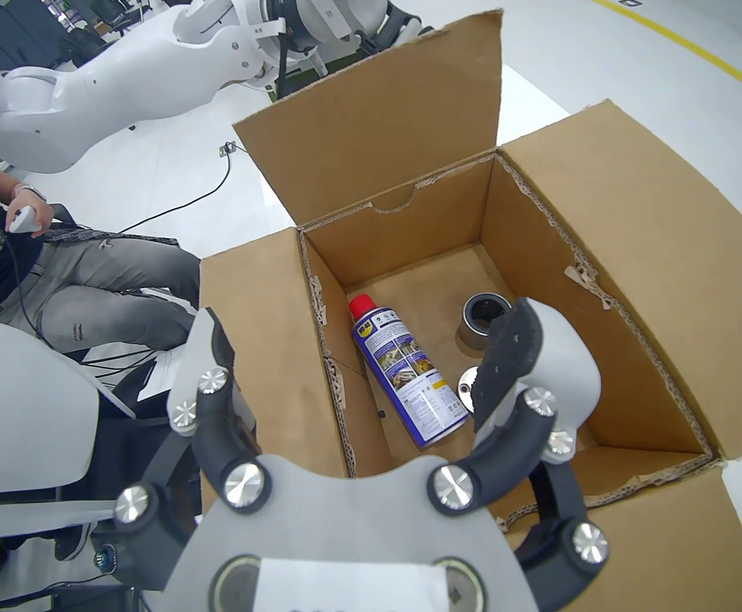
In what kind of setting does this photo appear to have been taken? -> An indoor laboratory or workshop
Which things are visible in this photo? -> The photo shows a gripper, an open cardboard box holding a spray can and metal parts, a white robot arm, a seated person, a chair and some cables.
Grasp planning: width of the can @ <401, 378>? -> roughly 2.5 inches
What's the as-the-crow-flies distance from the box @ <608, 231> to the can @ <401, 378>? -> About 9.1 inches apart.
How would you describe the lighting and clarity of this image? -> The scene is brightly and fairly evenly lit, and the main objects are reasonably clear.
